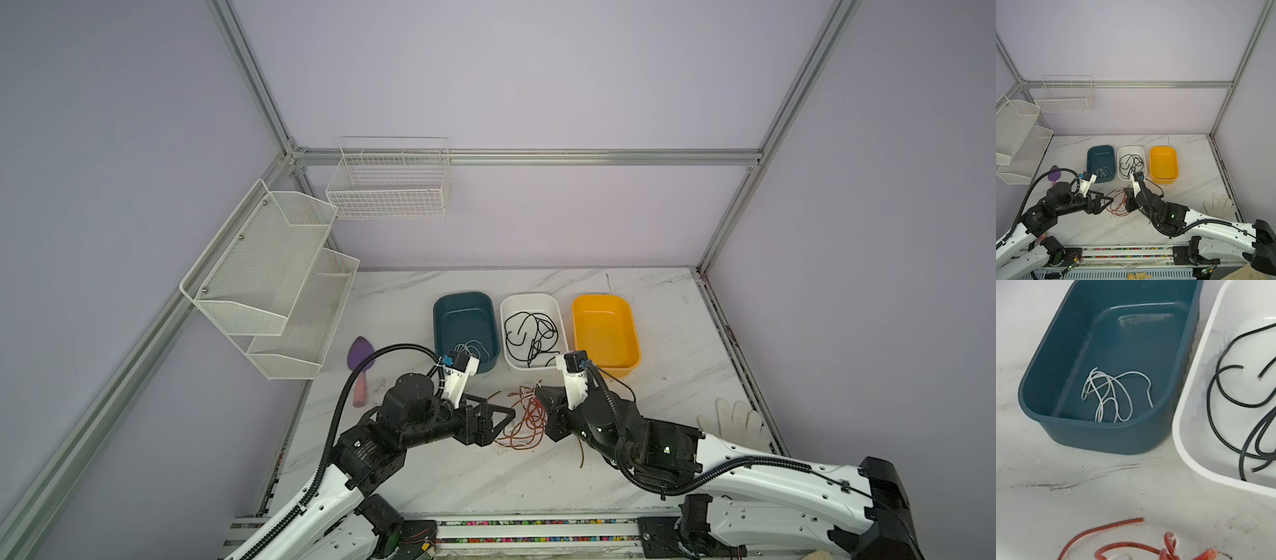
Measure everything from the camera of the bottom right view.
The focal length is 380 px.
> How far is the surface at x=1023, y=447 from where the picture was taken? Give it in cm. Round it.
It's 43 cm away.
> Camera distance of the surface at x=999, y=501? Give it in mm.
About 390 mm from the camera.
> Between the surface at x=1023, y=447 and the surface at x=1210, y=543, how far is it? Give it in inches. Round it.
Close to 9 in.
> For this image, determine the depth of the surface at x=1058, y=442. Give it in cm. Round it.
Around 41 cm.
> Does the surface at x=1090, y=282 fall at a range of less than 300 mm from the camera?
Nope
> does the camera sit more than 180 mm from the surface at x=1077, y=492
Yep
